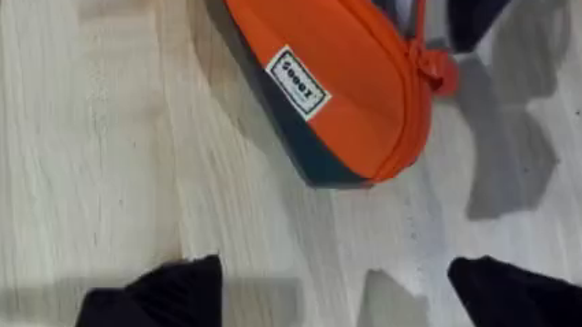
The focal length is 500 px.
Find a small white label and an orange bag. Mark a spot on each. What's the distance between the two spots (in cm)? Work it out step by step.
Small white label: pixel (306, 92), depth ≈ 26.4 cm
Orange bag: pixel (352, 78), depth ≈ 24.0 cm
Offset in the image plane ≈ 1.9 cm
Depth offset = 26.4 − 24.0 = 2.4 cm
Total distance = √(offset in the image plane² + depth offset²) = √(1.9² + 2.4²) = 3.1 cm
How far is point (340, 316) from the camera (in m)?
0.287
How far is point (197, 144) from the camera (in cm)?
29.6
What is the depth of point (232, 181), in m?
0.294
